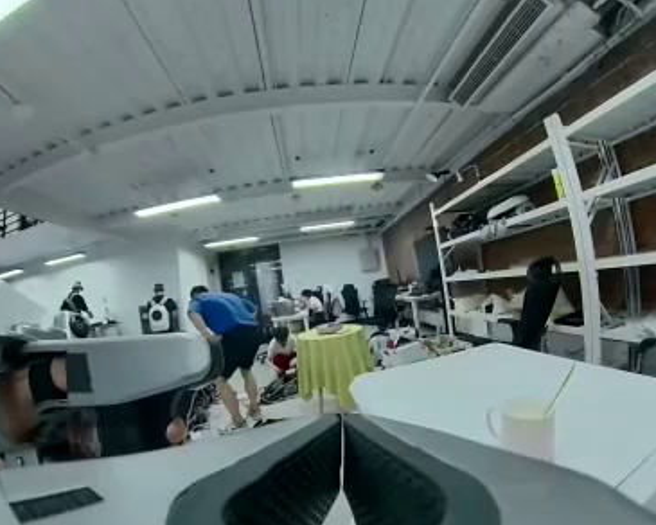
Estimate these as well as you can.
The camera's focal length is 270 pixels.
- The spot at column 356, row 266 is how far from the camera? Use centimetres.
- Roughly 533.8cm.
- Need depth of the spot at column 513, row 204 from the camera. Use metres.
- Somewhere near 2.104m.
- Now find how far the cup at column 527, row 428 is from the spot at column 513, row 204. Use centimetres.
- Somewhere around 238.8cm.
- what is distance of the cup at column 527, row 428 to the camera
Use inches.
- I'd say 11.7in.
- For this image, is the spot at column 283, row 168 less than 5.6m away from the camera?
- Yep.
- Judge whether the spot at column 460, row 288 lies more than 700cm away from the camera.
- Nope.
